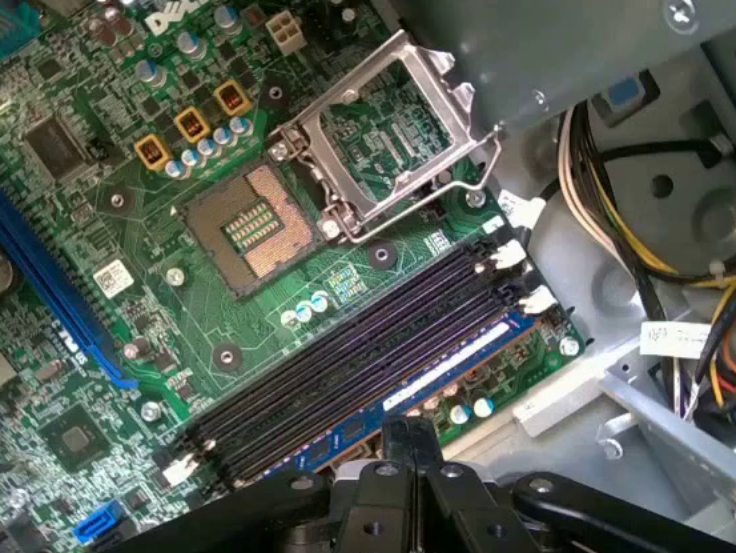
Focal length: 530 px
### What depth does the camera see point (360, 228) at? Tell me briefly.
7.9 inches from the camera.

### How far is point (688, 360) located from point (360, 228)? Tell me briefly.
~5.6 inches

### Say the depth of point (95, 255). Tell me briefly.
Roughly 8.2 inches from the viewpoint.

